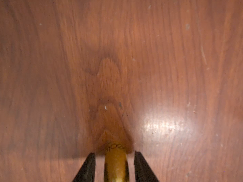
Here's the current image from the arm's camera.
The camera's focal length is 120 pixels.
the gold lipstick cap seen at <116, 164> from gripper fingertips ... 0.013 m.
